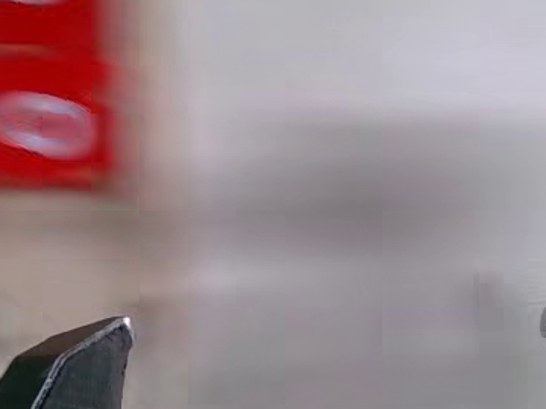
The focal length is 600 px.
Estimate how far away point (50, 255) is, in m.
0.127
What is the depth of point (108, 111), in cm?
13.3
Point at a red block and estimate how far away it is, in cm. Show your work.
Position in the image: (44, 120)
Endpoints: (40, 56), (40, 187)
Apparent size = 187 − 56 = 131 px
True size ≈ 2.8 cm
Depth = focal length × true size / apparent size = 600 × 2.8 / 131 = 12.8 cm
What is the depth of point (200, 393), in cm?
13.1
